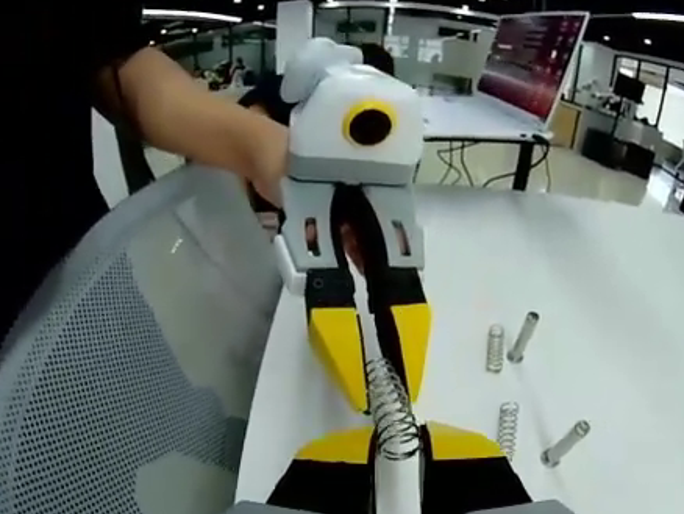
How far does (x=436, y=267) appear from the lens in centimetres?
40.8

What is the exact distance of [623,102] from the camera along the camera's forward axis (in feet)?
10.374

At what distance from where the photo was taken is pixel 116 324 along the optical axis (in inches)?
8.04

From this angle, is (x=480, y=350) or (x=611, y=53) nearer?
(x=480, y=350)

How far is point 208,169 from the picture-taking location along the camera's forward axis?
13.07 inches

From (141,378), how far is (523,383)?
12.78 inches

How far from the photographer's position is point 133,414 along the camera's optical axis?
0.191 meters

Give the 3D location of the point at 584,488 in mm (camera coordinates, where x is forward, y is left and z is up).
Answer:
(156, -182, -177)

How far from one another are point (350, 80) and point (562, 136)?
5.262 meters

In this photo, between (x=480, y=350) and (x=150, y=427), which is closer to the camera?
(x=150, y=427)

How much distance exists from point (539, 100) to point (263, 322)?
562 millimetres

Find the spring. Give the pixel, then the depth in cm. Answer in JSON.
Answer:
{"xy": [388, 406], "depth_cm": 12.2}

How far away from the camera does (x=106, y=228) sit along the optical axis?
217mm

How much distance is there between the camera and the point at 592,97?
3.709 m

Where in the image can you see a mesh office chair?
[111, 430]

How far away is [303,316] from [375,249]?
18.3cm

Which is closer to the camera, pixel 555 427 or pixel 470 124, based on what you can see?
pixel 555 427

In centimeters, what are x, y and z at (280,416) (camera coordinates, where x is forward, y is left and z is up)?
(24.9, 5.4, -13.0)

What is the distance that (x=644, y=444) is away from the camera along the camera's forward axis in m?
0.166
